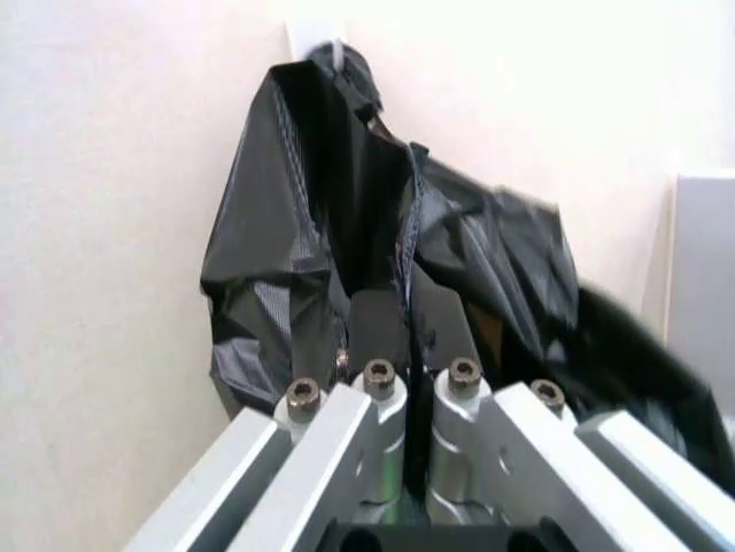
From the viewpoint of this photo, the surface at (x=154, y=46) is 26.5 centimeters away.
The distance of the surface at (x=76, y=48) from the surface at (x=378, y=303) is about 26.5 centimeters.
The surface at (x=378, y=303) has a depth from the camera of 12.0 centimeters.
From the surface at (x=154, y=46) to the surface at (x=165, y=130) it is 4.4 centimeters.
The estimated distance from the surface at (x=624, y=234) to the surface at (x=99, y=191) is 68.7 centimeters.
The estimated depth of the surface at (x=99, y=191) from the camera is 26.2 centimeters.
